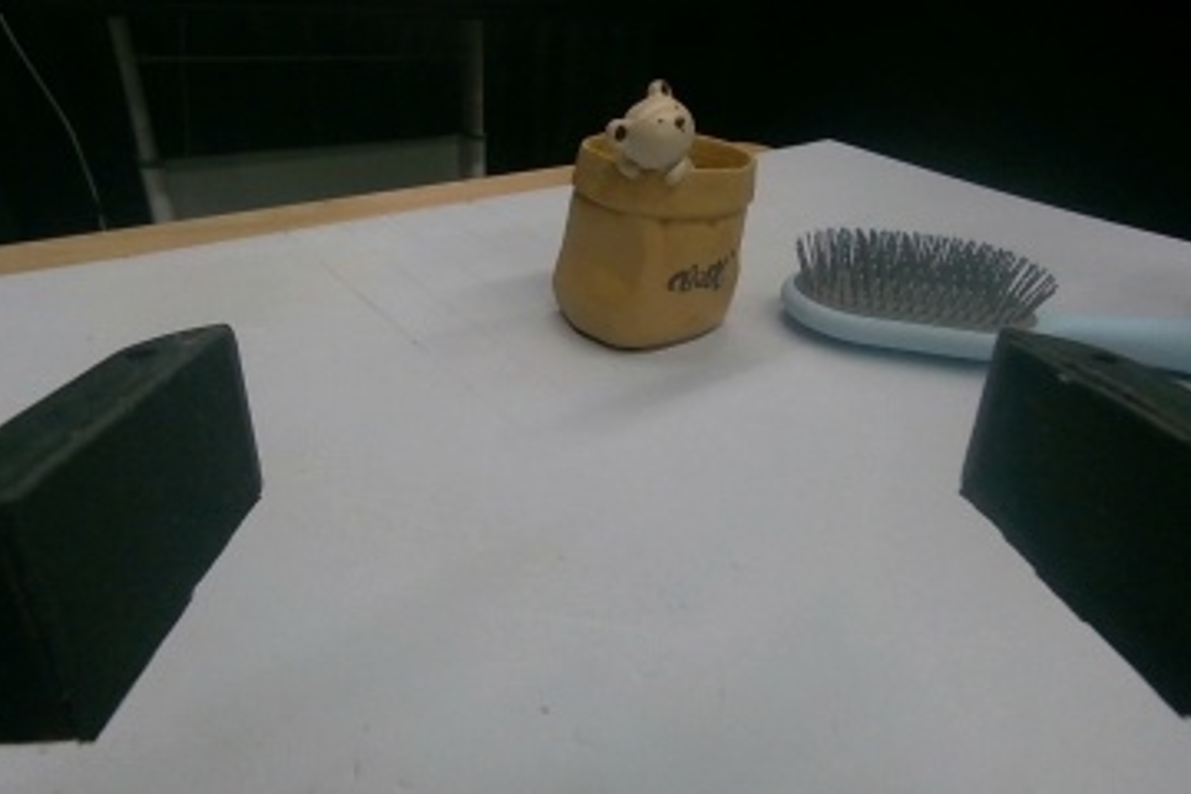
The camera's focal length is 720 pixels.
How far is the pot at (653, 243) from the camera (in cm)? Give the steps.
Actual size ≈ 7.6 cm
Edges: (566, 224), (739, 257)
Size in pixels = √((739 − 566)² + (257 − 224)²) = 176 px
Depth = focal length × actual size ÷ size in pixels = 720 × 7.6 ÷ 176 = 31.1 cm
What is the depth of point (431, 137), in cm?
181.1
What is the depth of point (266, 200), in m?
1.65
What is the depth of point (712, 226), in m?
0.29
